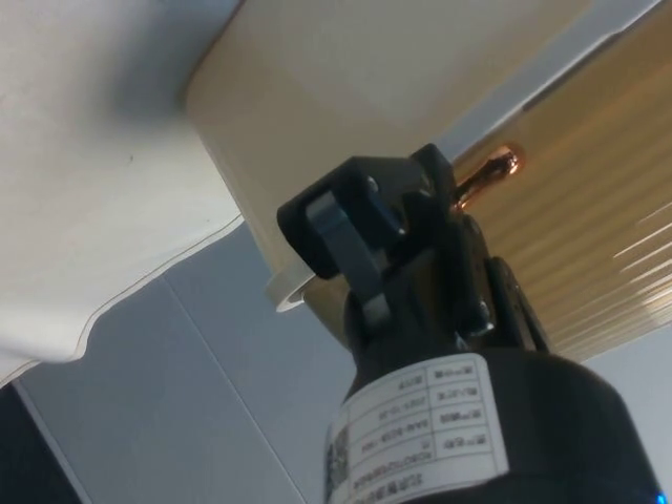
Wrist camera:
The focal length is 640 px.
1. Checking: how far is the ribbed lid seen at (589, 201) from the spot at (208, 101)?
Straight line: 0.21 m.
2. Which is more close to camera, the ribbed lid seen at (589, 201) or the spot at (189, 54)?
The ribbed lid seen at (589, 201) sits closer.
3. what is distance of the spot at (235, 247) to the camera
It's about 1.35 m away.
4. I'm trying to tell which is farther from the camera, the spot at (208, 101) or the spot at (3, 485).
I think the spot at (3, 485).
